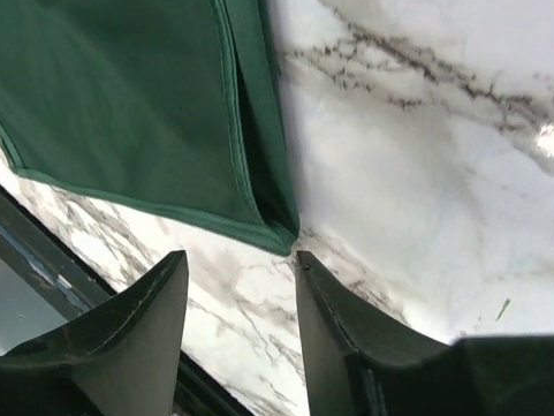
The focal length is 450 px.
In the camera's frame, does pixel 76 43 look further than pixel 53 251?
No

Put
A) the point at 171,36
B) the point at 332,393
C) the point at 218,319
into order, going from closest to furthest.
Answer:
the point at 332,393
the point at 171,36
the point at 218,319

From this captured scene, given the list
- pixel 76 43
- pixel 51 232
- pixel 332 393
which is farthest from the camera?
pixel 51 232

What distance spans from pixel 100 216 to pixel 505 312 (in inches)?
9.96

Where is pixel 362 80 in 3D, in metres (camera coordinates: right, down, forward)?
(0.030, -0.045, 0.159)

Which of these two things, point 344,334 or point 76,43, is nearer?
point 344,334

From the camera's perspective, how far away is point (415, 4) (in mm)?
137

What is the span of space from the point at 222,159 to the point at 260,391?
212mm

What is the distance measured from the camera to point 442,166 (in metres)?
0.164

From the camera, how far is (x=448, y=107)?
15.0cm

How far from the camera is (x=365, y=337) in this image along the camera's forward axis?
0.080 meters

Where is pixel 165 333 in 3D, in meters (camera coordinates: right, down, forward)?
(-0.028, 0.031, 0.112)

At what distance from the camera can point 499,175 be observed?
0.510ft

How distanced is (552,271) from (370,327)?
11.6 cm

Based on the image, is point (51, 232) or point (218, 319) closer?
point (218, 319)

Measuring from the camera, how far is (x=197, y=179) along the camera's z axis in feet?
0.743

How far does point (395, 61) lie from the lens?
0.150 meters

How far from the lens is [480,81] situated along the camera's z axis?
0.141 m

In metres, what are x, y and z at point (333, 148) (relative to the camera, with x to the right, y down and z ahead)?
(0.023, -0.024, 0.182)

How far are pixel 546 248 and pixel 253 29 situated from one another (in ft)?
0.423

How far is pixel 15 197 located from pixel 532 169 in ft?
1.235

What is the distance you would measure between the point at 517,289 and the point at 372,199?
65mm

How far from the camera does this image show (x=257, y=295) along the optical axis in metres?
0.271
